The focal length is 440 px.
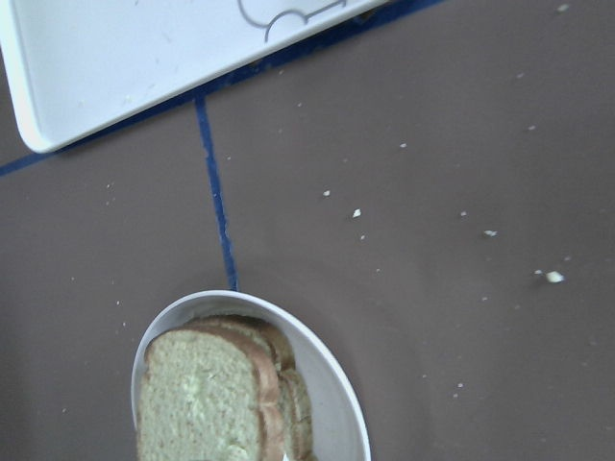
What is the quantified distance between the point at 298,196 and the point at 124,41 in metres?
0.20

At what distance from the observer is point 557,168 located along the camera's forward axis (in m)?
0.23

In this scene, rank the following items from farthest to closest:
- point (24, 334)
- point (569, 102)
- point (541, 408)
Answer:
1. point (24, 334)
2. point (541, 408)
3. point (569, 102)

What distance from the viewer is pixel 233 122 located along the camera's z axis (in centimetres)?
31.5

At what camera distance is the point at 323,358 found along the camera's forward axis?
0.911 ft

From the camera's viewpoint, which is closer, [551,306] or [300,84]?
[551,306]

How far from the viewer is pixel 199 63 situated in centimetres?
31.9

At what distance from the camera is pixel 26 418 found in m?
0.48

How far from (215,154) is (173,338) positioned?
133mm

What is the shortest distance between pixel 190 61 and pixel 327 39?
4.22 inches

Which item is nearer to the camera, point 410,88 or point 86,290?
point 410,88

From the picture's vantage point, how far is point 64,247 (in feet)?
1.37

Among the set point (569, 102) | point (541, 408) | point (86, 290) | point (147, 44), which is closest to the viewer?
point (569, 102)

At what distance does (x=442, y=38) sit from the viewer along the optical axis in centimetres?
24.6

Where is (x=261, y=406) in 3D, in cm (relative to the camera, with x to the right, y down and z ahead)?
(-2.8, 10.7, 26.7)

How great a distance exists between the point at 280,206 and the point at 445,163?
0.11 meters

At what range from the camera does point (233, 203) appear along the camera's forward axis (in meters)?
0.32

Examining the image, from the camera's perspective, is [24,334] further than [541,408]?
Yes

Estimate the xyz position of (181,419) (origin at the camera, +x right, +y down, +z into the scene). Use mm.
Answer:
(-83, 124, 290)

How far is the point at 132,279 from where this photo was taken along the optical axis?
380mm

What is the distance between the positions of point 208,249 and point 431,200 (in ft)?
0.56

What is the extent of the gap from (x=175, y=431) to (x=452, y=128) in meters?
0.26

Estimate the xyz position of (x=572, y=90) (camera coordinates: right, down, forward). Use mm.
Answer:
(132, -69, 221)
